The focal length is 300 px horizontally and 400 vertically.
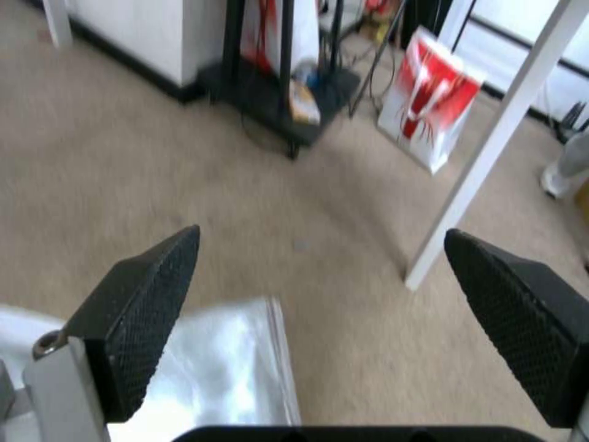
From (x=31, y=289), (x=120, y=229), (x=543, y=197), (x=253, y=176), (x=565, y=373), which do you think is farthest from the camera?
(x=543, y=197)

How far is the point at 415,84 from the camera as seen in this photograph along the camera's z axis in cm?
112.5

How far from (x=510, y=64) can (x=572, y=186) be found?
1108mm

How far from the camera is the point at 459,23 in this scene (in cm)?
224.8

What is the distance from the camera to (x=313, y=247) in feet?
2.43

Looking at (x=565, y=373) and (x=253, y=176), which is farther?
(x=253, y=176)

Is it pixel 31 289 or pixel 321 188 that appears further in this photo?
pixel 321 188

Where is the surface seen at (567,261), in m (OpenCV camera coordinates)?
(1.000, 0.109, 1.087)

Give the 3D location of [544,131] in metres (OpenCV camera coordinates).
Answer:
(1.799, -0.495, 2.136)

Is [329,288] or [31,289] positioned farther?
[329,288]

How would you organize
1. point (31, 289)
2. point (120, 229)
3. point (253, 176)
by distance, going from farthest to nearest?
point (253, 176), point (120, 229), point (31, 289)

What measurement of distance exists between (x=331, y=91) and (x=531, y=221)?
0.90 m

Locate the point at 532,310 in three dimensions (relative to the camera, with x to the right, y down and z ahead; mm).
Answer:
(62, 17, 78)

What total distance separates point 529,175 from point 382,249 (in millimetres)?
1211

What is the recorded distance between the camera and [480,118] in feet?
5.98

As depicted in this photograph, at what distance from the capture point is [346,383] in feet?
1.77

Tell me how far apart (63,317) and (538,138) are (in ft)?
8.42

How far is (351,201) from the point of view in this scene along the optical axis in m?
0.91

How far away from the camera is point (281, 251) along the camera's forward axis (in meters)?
0.70

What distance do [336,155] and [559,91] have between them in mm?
2190

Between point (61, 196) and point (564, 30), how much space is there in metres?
0.93

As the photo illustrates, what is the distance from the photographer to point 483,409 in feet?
1.91

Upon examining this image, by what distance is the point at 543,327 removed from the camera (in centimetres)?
7.4
